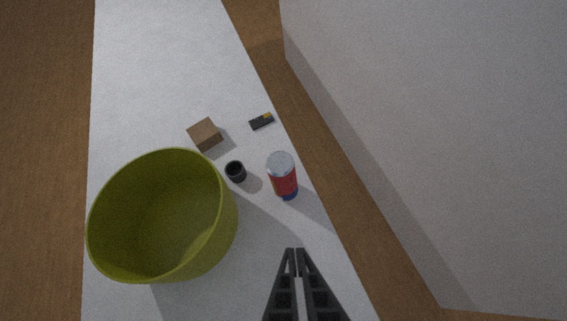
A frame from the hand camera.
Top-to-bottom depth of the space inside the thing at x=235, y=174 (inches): 1.3
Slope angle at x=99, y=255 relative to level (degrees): 89
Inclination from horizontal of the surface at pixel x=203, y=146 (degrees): 89
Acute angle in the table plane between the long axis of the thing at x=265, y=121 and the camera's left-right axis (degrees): 26
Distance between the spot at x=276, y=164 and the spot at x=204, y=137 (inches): 10.2
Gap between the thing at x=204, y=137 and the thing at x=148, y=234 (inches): 2.5
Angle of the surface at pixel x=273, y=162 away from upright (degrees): 90
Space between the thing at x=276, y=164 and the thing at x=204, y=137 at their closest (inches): 7.7
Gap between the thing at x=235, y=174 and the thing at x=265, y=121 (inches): 4.3
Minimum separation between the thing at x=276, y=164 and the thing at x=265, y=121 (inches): 6.5
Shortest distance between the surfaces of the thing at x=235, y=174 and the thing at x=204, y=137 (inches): 3.6
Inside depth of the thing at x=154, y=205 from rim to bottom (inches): 4.9
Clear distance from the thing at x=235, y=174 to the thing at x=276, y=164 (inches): 3.0
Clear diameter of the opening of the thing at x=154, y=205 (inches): 9.3
